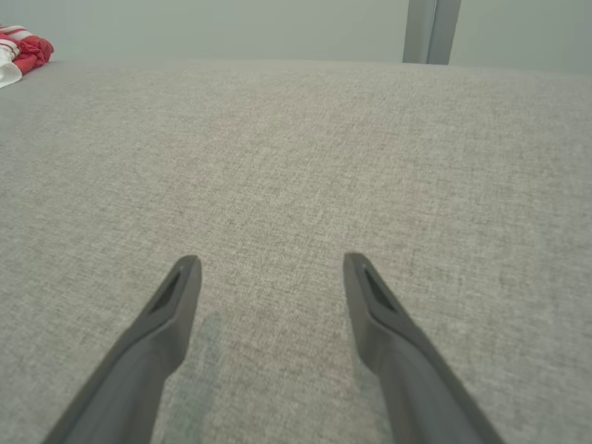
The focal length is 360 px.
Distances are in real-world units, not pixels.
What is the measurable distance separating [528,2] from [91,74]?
0.56m

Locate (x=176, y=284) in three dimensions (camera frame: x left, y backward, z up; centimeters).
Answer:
(3.2, -9.2, -1.7)

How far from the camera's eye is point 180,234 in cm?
14.6

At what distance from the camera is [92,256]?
0.464 ft

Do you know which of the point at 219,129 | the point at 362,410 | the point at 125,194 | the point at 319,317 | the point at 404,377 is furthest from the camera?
the point at 219,129

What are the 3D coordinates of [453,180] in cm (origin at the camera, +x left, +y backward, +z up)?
(-6.6, -16.0, 1.7)

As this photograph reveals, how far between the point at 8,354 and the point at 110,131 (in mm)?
158

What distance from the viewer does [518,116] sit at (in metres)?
0.20

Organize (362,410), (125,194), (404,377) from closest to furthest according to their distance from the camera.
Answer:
(404,377) < (362,410) < (125,194)

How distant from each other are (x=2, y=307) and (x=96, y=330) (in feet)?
0.15

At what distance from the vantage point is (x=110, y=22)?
73.3 cm

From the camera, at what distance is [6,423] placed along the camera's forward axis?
0.10 meters

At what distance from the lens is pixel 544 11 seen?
50.7cm

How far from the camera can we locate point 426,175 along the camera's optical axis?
0.538 ft

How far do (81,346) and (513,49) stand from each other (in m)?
0.65

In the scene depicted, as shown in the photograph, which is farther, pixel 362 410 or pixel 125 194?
pixel 125 194

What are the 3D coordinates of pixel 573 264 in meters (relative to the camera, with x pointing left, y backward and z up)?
(-0.090, -0.124, -0.014)

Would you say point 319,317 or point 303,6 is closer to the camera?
point 319,317

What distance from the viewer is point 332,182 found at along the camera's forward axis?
0.16 m

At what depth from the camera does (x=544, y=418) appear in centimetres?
9.1

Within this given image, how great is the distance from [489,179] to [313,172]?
0.242ft

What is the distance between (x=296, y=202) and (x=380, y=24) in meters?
0.53

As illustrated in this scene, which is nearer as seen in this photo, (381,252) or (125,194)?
(381,252)
